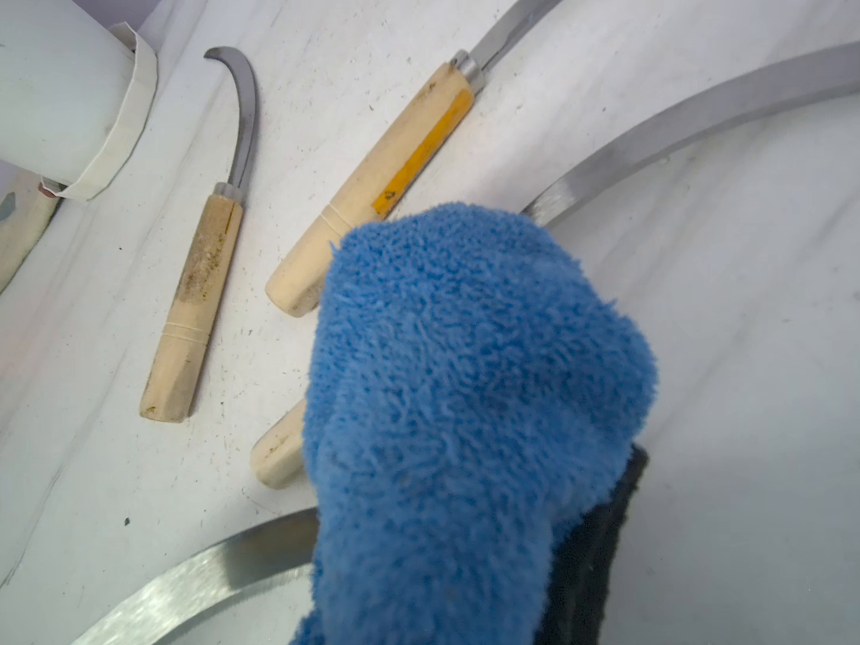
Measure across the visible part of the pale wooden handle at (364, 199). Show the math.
Real size ≈ 12.5 cm
Endpoints: (279, 307), (463, 76)
Apparent size = √((463 − 279)² + (307 − 76)²) = 295 px
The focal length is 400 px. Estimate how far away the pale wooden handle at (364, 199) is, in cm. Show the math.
Distance from the camera = focal length × real size / apparent size = 400 × 12.5 / 295 = 16.9 cm
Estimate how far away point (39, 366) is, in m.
0.35
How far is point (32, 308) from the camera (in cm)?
39.0
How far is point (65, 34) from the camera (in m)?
0.30
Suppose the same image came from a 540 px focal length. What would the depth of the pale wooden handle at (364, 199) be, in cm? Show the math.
Distance from the camera = focal length × real size / apparent size = 540 × 12.5 / 295 = 22.9 cm
